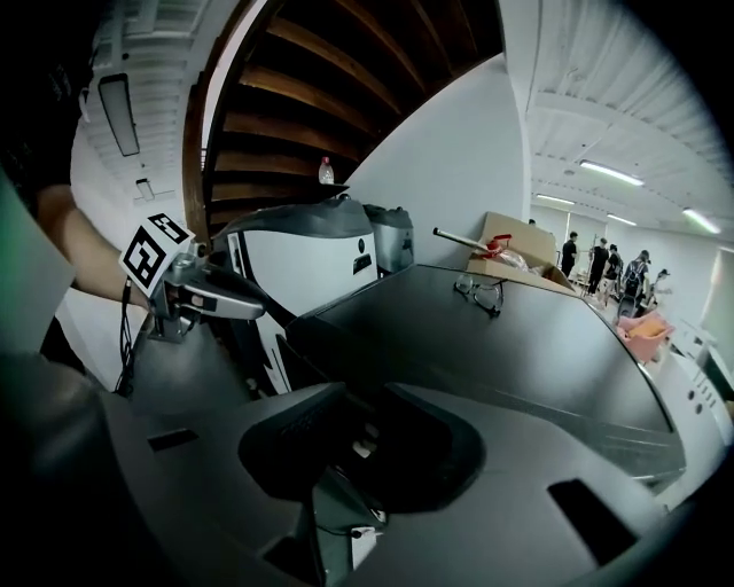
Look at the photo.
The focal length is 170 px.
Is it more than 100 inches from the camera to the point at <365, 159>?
no

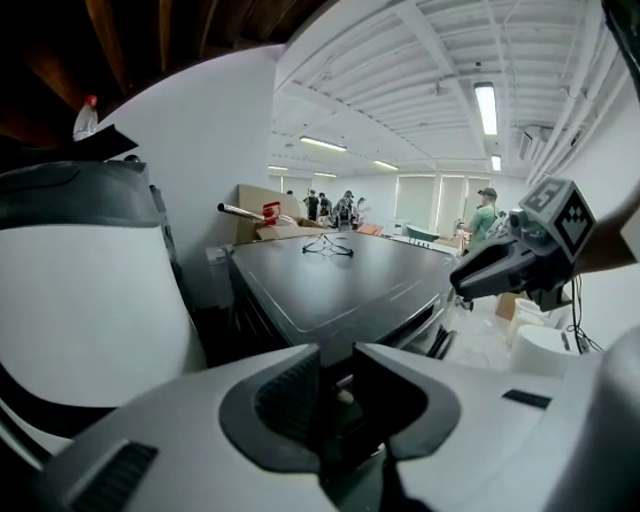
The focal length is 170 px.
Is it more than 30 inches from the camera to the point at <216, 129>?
yes

